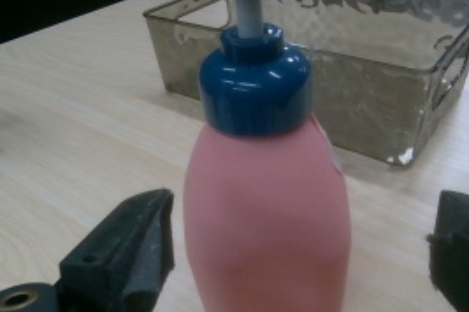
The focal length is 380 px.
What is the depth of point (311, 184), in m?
0.14
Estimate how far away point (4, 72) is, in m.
0.46
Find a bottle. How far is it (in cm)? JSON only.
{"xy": [266, 190], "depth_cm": 13.1}
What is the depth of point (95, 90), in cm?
40.8
